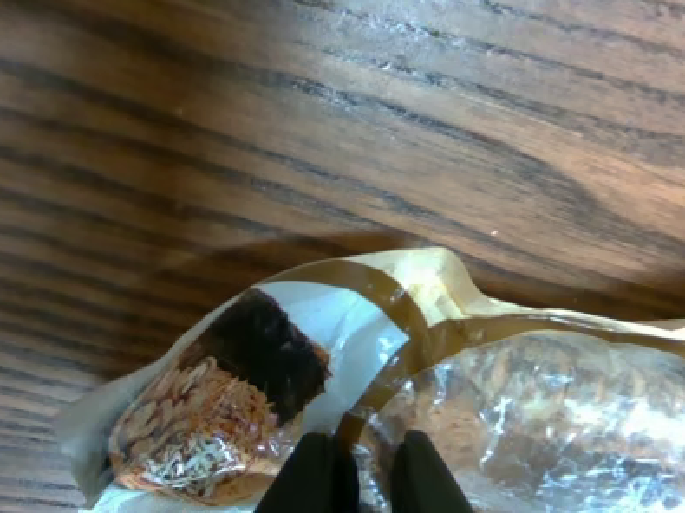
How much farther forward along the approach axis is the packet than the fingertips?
0.2 inches

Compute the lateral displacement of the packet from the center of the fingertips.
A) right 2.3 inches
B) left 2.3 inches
A

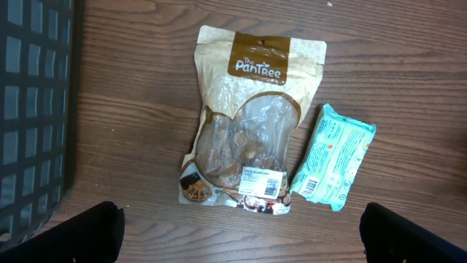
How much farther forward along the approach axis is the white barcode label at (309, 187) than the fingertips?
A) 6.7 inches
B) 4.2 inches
A

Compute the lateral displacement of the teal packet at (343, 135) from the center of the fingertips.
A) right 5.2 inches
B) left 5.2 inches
A

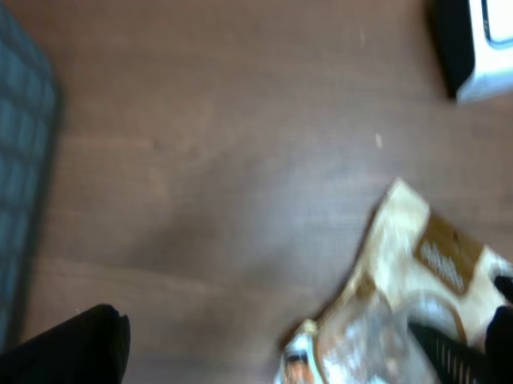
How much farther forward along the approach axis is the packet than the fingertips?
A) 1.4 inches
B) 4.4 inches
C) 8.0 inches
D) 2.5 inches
C

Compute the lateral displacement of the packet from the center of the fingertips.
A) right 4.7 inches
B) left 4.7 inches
A

